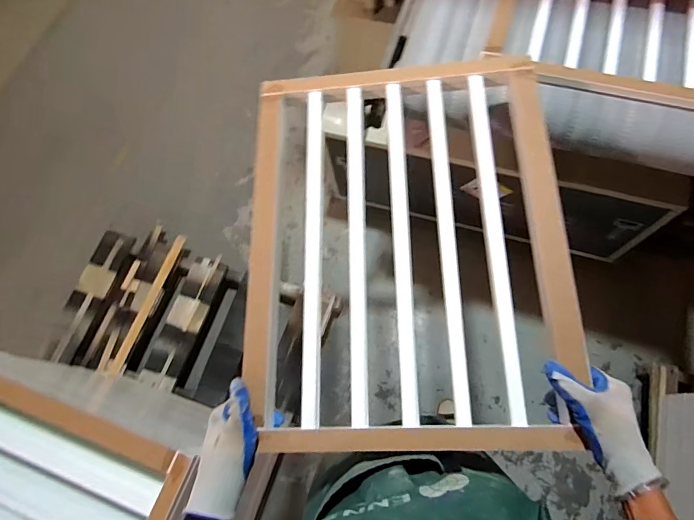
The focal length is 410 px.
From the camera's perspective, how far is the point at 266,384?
0.58m

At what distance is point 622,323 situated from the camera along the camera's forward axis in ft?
5.20

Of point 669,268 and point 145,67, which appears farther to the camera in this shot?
point 145,67

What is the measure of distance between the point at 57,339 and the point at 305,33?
1972mm

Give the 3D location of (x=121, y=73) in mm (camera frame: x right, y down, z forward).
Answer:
(-1208, -997, 2245)

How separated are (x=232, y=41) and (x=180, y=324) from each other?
174.8 cm

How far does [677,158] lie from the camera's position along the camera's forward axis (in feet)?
2.45

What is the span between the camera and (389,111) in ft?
2.32

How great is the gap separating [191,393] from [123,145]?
1461 millimetres

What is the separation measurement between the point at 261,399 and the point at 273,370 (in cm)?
4.7

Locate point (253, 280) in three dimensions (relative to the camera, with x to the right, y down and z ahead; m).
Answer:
(-0.141, 0.031, 0.623)

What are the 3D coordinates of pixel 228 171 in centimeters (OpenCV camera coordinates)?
(-56.1, -42.2, 196.6)

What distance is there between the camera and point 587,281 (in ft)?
5.38

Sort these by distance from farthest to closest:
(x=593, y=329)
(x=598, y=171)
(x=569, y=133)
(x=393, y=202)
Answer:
(x=593, y=329)
(x=598, y=171)
(x=569, y=133)
(x=393, y=202)

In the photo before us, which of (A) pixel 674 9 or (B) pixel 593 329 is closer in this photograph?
(A) pixel 674 9

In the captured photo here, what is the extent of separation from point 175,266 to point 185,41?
1463 mm

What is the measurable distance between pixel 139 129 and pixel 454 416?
2.29 meters

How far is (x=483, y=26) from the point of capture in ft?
2.80

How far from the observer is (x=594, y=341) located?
154.2cm

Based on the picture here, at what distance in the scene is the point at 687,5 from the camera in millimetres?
810

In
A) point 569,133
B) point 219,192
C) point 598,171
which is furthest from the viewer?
point 219,192

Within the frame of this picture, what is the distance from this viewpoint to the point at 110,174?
2.29m

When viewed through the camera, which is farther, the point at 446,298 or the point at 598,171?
the point at 598,171
